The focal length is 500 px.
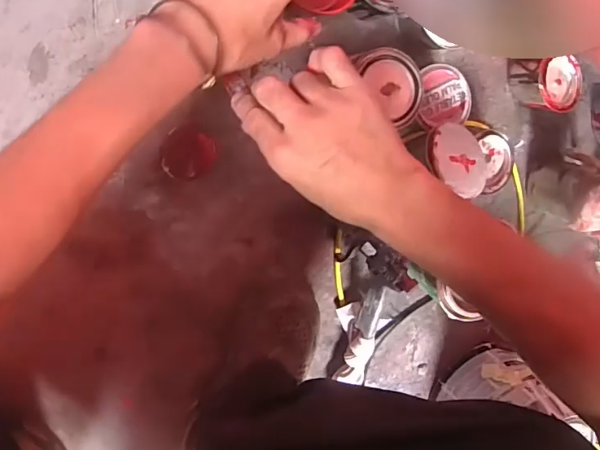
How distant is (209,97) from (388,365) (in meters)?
0.428

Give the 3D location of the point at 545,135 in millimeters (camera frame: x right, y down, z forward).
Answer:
(349, -113, 637)

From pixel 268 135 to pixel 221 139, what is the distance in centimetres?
19.6

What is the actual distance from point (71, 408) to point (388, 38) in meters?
0.614

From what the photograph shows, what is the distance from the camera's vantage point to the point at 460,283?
323mm

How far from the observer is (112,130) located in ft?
0.909

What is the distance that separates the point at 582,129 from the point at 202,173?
544 mm

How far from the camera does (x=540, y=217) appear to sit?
662 millimetres

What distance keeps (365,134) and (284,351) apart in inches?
14.32

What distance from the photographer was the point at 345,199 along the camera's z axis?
0.346m

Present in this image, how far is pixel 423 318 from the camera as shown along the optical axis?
2.168 feet

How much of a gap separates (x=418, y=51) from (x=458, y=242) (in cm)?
32.8

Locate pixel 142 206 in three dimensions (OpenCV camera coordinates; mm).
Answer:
(-175, -20, 542)

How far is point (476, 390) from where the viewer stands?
611 millimetres

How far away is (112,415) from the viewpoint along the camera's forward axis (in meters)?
0.605

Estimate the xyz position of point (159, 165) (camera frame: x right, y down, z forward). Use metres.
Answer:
(-0.152, -0.064, 0.528)

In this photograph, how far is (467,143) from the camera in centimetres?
49.2

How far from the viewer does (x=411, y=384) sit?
27.10 inches
